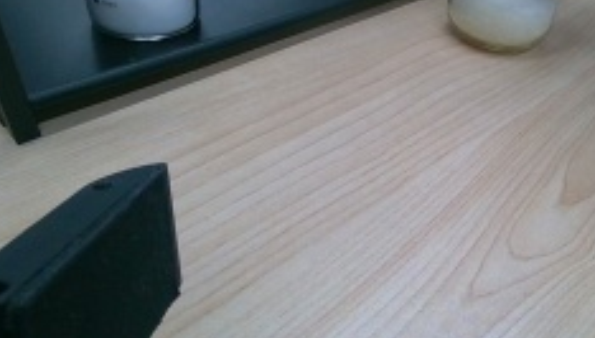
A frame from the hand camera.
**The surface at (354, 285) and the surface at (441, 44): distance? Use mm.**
Roughly 206 mm.

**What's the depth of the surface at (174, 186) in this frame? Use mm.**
232 mm, roughly.

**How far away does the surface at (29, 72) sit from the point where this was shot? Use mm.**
That's 273 mm.

